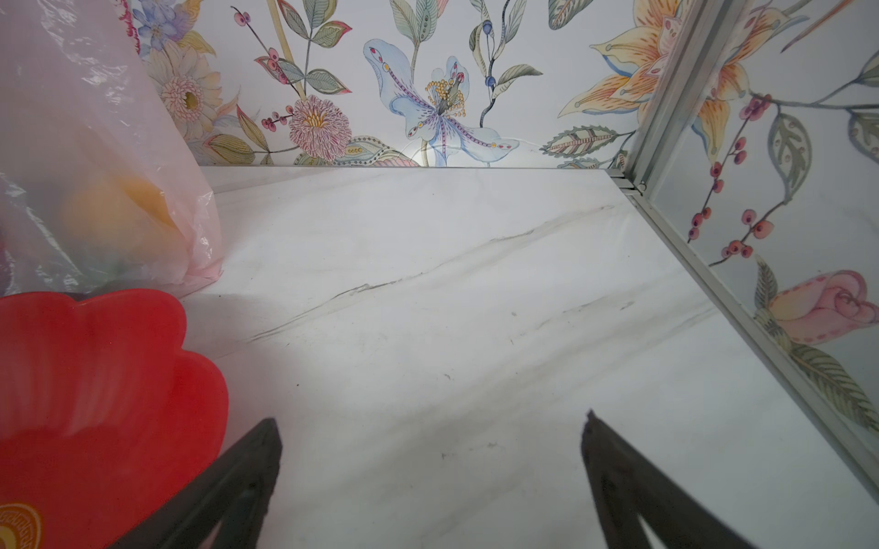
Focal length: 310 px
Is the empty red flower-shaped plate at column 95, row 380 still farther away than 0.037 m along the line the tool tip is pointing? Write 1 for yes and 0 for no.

1

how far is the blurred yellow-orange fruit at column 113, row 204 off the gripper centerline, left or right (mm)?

Left 252 mm

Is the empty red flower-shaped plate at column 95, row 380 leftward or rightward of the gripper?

Left

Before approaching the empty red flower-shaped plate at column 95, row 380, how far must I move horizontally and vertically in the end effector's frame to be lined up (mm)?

Left 202 mm; down 53 mm

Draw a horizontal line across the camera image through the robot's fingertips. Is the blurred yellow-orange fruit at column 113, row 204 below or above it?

Above

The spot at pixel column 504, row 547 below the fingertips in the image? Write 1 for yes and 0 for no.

1

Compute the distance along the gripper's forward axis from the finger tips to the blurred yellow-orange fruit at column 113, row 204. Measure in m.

Approx. 0.171 m

